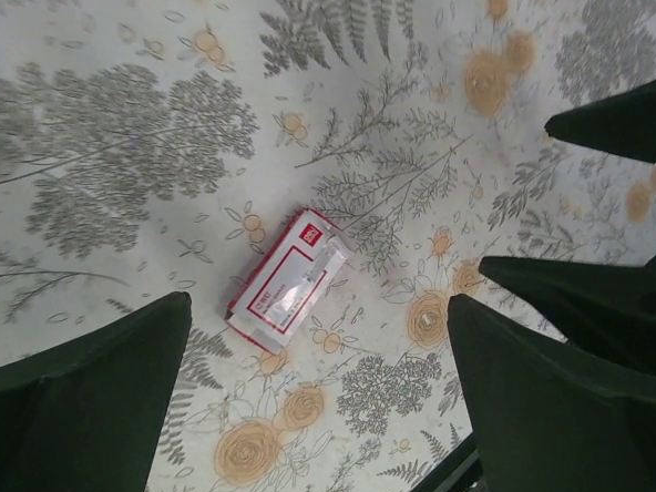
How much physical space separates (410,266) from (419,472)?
0.156 meters

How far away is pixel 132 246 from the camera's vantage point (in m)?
0.212

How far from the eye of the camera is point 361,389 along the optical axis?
0.284 m

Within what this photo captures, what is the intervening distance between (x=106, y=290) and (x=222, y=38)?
0.140 metres

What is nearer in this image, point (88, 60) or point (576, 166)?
point (88, 60)

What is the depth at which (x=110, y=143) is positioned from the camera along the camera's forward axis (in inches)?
7.99

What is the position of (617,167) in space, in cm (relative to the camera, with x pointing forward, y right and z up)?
(38.5, 26.2, 7.1)

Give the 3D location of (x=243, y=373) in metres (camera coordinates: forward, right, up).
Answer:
(0.246, -0.048, -0.073)

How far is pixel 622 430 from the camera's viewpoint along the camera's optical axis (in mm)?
62

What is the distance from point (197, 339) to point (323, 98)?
0.153 m

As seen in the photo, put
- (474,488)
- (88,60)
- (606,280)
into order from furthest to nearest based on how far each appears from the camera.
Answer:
(474,488)
(88,60)
(606,280)

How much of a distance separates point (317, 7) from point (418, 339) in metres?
0.220

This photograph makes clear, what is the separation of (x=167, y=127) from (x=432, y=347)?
22.4 centimetres

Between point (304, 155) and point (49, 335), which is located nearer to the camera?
point (49, 335)

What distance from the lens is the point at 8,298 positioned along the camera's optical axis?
19.1 centimetres

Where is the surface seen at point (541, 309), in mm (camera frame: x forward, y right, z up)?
(193, 96, -29)

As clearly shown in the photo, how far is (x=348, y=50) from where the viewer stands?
253mm

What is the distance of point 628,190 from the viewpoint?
1.302 ft

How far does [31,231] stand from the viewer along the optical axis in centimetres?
19.3

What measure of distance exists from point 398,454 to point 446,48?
0.926 ft

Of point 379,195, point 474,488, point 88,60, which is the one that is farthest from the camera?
point 474,488

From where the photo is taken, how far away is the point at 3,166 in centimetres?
18.5

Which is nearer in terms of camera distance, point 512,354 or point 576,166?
point 512,354
